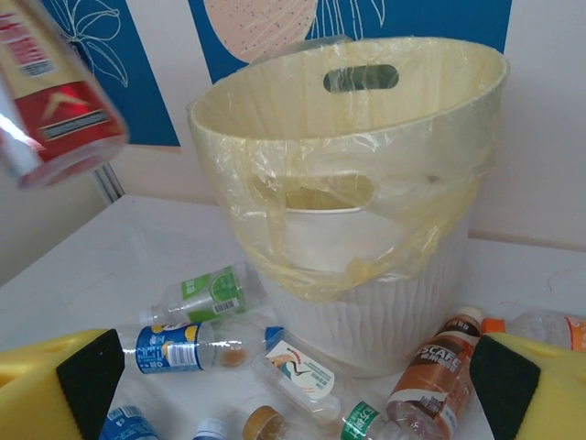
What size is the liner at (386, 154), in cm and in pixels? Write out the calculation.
Actual size ≈ 21.2 cm
Edges: (219, 204), (498, 121)
Size in pixels = √((498 - 219)² + (204 - 121)²) = 291 px
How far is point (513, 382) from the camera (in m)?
0.077
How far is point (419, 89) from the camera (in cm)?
39.6
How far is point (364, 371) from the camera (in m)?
0.387
